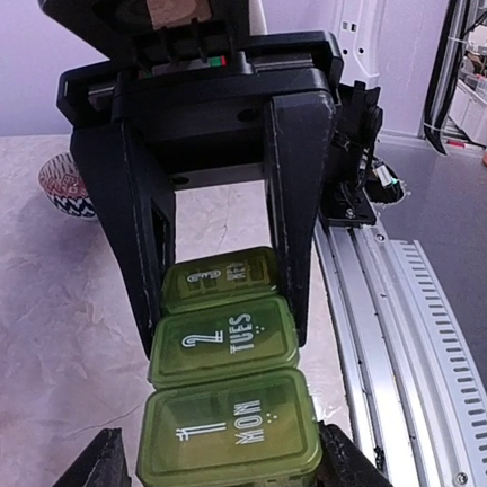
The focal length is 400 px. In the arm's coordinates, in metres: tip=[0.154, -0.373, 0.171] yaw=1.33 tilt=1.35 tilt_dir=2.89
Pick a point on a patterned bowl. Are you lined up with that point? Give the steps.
Patterned bowl: pixel (59, 177)
Where the gripper would land if lowered vertically: (219, 445)
Error right in the image ≈ -0.177 m
Error up in the image ≈ 0.357 m
Image right, in the arm's axes = (cos(yaw), sin(yaw)) = (cos(1.33), sin(1.33)) = (0.238, 0.971)
Image up, in the arm's axes = (-sin(yaw), cos(yaw)) = (-0.971, 0.238)
Move = error right × image right + error up × image up = -0.177 × (0.238, 0.971) + 0.357 × (-0.971, 0.238) = (-0.389, -0.087) m
Target = tip + move = (0.154, -0.373) + (-0.389, -0.087) = (-0.235, -0.460) m
Distance to move = √((-0.389)² + (-0.087)²) = 0.399 m
Lined up (within 0.02 m)? 0.399 ≥ 0.02, so no
